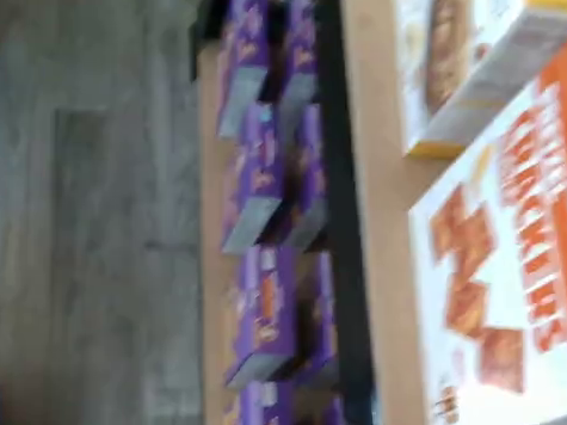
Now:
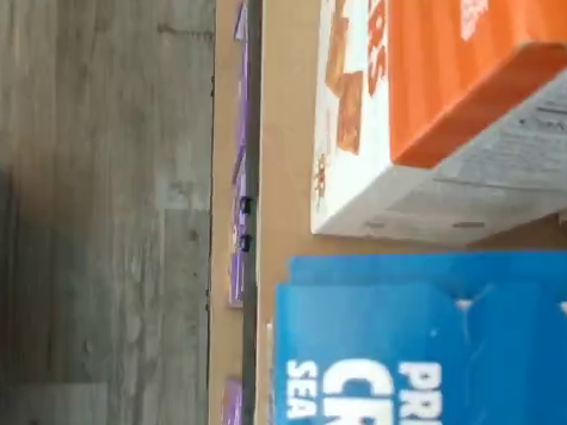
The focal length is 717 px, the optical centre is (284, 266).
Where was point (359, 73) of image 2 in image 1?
[515, 331]
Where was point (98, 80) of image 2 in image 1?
[88, 295]
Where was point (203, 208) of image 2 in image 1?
[192, 412]
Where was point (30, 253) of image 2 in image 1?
out of view
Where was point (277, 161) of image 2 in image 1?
[395, 391]
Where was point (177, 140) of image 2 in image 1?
[164, 348]
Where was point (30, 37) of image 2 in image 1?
[22, 258]
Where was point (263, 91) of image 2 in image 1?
[376, 331]
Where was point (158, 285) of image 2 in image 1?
out of view
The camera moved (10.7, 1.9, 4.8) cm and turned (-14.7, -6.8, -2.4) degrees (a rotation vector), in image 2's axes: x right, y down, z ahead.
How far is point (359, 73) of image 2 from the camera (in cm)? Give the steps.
Same point in image 1: (515, 331)
Lens distortion: small
Corrected for the turn = (515, 331) rotated by (14.7, 6.8, 2.4) degrees = (617, 156)
Shift in x = 617 - 359 = 258 px
Pixels from centre = 617 - 284 = 333 px
Depth = (focal length * move right - pixels from centre * move ahead) / shift = (717 * 10.7 - 333 * 4.8) / 258 = (7671.9 - 1598.4) / 258 = 6073.5 / 258 = 23.5 cm
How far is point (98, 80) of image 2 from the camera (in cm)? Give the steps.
Same point in image 1: (88, 295)
Lens distortion: small
Corrected for the turn = (88, 295) rotated by (14.7, 6.8, 2.4) degrees = (177, 103)
Shift in x = 177 - 98 = 79 px
Pixels from centre = 177 - 284 = -107 px
Depth = (focal length * move right - pixels from centre * move ahead) / shift = (717 * 10.7 - (-107) * 4.8) / 79 = (7671.9 - (-513.6)) / 79 = 8185.5 / 79 = 103.6 cm
